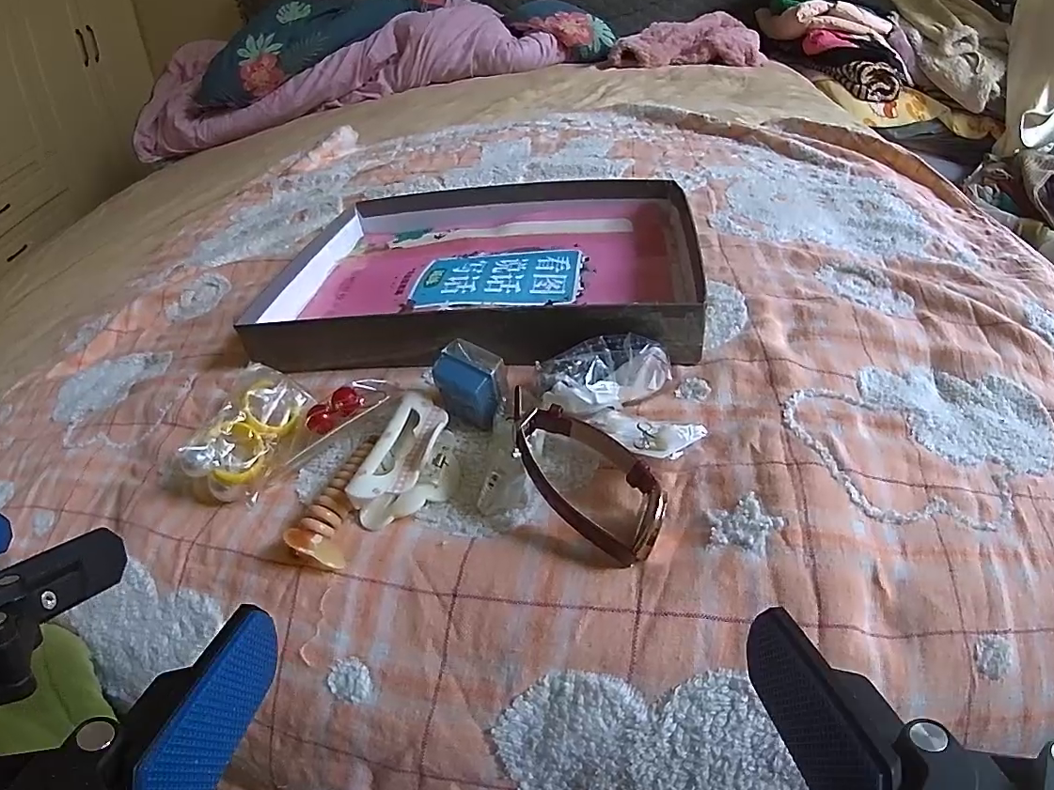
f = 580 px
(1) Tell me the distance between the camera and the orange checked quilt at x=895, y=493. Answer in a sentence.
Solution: It's 24 centimetres away.
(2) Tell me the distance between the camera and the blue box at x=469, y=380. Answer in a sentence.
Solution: It's 29 centimetres away.
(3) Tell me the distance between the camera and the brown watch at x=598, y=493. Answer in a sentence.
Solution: It's 27 centimetres away.
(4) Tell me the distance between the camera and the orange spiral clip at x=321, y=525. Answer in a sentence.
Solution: It's 27 centimetres away.
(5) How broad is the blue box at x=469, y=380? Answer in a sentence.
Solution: I'd say 4 centimetres.
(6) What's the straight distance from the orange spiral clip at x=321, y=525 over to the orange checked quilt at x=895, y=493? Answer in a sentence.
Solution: My estimate is 28 centimetres.
